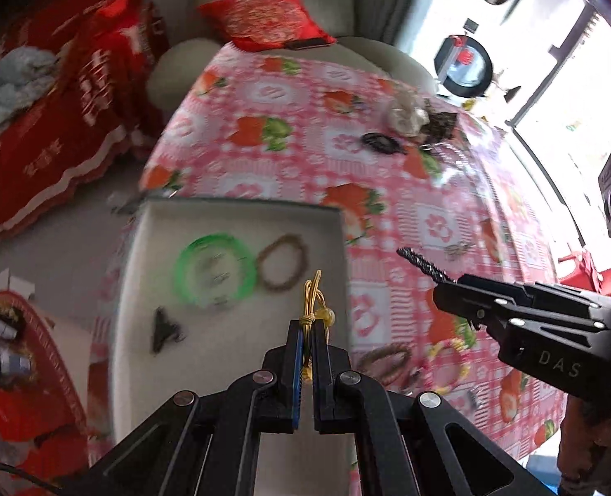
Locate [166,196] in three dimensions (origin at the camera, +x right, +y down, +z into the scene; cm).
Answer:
(-14.3, -5.4, 23.1)

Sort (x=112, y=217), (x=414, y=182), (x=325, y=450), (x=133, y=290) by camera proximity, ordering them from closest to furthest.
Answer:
1. (x=325, y=450)
2. (x=133, y=290)
3. (x=414, y=182)
4. (x=112, y=217)

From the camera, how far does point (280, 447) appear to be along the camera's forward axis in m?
0.176

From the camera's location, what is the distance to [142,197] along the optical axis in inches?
10.35

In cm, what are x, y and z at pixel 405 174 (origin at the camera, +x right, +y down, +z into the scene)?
(14.7, -11.1, 34.6)

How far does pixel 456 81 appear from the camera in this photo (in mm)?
1282

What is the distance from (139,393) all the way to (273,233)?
21.4 centimetres

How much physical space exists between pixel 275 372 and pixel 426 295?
0.801 ft

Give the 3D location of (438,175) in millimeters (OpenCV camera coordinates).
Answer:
(217, -122, 365)

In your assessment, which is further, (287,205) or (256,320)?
(287,205)

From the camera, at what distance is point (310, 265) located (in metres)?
0.255

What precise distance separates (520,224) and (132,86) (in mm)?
1092

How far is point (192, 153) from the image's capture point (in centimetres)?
30.4

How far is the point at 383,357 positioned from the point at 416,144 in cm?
35.1

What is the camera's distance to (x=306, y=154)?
327 mm

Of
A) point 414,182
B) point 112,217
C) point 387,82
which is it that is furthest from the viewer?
point 112,217

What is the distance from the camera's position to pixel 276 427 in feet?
0.196

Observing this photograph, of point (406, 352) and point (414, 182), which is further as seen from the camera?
point (414, 182)

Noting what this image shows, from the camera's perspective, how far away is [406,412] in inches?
2.30

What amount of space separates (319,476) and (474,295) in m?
0.210

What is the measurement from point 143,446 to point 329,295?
217mm

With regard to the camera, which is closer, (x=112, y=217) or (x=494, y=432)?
(x=494, y=432)

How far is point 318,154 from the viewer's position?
0.331 m
